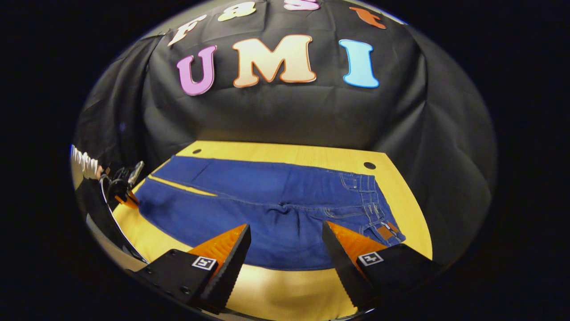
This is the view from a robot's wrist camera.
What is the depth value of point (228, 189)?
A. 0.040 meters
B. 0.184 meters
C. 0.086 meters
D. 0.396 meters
D
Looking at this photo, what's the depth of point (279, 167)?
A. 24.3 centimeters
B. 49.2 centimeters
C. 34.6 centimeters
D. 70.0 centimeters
B
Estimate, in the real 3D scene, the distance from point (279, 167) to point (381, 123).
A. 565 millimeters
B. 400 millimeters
A
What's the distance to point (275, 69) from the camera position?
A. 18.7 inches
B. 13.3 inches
A
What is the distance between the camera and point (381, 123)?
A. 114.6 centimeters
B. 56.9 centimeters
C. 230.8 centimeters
B
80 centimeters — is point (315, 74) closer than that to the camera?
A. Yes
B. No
A
